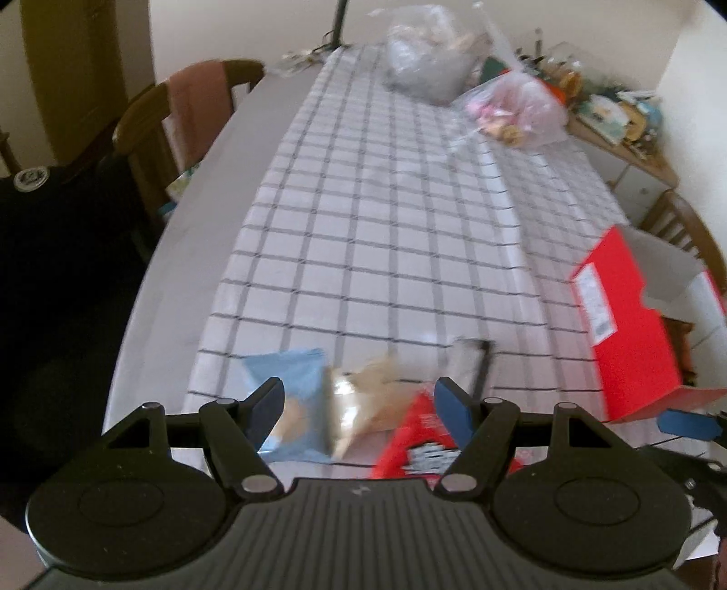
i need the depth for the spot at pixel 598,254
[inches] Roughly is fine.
That's 13 in.
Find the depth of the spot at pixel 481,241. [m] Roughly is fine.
Around 0.40 m.
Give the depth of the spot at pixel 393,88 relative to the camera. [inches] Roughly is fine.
Estimated at 25 in.
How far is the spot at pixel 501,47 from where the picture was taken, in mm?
I'd estimate 443 mm.
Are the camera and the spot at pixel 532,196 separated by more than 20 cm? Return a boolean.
true
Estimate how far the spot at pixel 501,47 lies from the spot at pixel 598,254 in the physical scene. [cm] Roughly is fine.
About 42 cm, straight-line.
